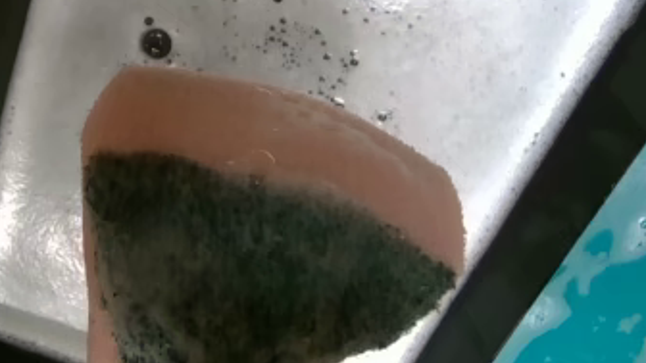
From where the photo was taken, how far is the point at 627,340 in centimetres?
26.2

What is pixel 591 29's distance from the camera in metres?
0.210

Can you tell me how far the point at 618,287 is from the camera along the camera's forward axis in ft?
0.828

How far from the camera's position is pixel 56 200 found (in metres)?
0.219

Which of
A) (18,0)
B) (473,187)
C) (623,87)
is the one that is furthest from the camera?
(473,187)

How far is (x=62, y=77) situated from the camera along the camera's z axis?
202 mm

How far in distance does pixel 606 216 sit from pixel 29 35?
210 millimetres

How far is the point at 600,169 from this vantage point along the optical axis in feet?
0.665

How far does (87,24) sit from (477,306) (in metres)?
0.167

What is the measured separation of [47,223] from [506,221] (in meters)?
0.167

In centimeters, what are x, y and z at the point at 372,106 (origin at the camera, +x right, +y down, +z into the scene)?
(1.6, -2.5, 21.4)

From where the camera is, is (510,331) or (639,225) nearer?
(510,331)

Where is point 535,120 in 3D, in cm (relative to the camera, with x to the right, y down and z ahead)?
(6.9, -2.1, 22.0)

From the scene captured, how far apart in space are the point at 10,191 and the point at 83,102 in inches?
1.81

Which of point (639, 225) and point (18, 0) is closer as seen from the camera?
point (18, 0)

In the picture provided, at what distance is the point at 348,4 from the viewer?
201mm

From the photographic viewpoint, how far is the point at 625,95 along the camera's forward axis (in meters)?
0.204

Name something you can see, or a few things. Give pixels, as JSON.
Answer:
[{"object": "sponge", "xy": [260, 267]}]
